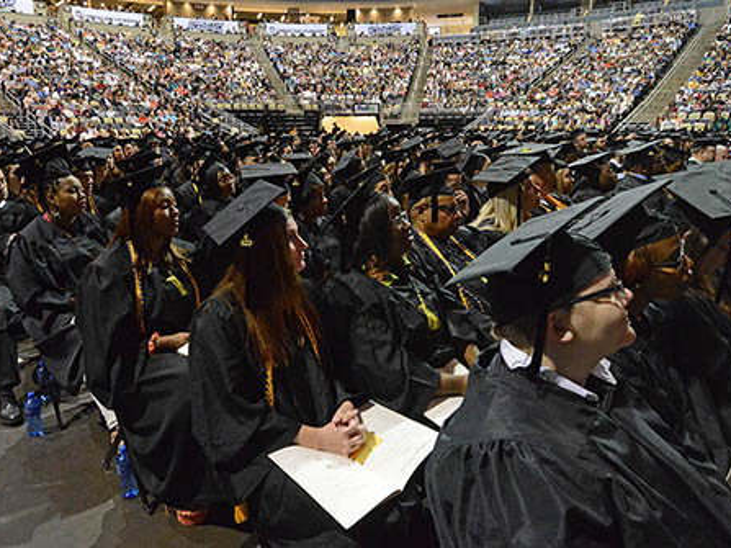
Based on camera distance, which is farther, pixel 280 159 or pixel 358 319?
pixel 280 159

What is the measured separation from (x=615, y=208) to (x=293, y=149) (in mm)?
11205

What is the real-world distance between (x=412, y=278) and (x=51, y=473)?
2510mm

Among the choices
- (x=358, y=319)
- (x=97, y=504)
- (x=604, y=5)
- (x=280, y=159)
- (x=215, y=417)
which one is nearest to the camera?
(x=215, y=417)

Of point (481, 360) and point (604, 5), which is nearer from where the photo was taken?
point (481, 360)

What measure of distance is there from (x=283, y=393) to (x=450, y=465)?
1.07 metres

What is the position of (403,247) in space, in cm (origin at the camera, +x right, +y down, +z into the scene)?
(20, -14, 296)

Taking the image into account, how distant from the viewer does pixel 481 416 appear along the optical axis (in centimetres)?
138

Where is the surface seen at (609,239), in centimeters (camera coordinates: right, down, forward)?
(73, -10, 172)

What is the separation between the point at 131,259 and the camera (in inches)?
116

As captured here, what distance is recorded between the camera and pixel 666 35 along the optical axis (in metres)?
30.1

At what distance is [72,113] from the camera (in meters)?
22.4

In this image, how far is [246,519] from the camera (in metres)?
2.97

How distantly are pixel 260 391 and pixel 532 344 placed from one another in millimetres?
1214

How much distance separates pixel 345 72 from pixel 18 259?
35432 mm

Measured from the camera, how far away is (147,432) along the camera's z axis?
286 cm

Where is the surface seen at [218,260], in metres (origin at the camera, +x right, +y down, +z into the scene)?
(-0.66, -0.06, 2.54)

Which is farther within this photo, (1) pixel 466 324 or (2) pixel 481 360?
(1) pixel 466 324

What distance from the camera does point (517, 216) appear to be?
4.58 meters

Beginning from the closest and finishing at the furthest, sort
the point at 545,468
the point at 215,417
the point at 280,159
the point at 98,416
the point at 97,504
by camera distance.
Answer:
the point at 545,468
the point at 215,417
the point at 97,504
the point at 98,416
the point at 280,159

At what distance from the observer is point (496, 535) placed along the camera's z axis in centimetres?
122

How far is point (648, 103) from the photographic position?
944 inches

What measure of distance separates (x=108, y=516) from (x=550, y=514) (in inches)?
107
